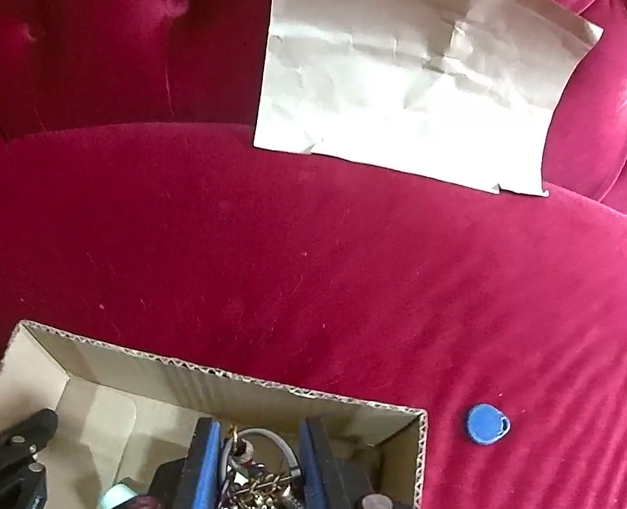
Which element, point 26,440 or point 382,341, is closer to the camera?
point 26,440

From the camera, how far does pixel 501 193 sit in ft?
1.220

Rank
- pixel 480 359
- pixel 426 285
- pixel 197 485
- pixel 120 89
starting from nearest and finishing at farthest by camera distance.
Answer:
pixel 197 485
pixel 480 359
pixel 426 285
pixel 120 89

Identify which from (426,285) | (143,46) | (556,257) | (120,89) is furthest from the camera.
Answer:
(120,89)

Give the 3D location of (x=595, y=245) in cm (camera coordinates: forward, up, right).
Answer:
(35.1, 2.6, 30.6)

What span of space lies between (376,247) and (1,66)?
1.644 feet

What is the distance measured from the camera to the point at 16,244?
0.279m

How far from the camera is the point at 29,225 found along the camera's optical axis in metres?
0.293

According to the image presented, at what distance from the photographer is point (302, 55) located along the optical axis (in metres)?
0.349

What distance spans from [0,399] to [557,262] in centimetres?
43.5

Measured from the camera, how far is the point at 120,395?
0.210 meters

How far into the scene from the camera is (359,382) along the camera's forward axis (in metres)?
0.239

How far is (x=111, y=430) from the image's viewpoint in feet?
0.645

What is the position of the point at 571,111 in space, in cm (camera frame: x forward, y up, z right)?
(36.0, 17.4, 29.3)

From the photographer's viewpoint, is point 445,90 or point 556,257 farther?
point 445,90

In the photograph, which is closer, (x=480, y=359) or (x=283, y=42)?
(x=480, y=359)

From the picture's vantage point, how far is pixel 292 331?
0.255 metres

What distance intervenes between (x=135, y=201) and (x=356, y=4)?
10.57 inches

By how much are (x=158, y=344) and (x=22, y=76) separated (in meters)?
0.411

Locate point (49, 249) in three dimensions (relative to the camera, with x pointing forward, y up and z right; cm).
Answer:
(27.8, 1.3, -21.7)

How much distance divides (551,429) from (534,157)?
29.0cm

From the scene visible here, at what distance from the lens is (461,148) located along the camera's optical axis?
1.242 ft

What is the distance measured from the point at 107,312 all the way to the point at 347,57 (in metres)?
0.308
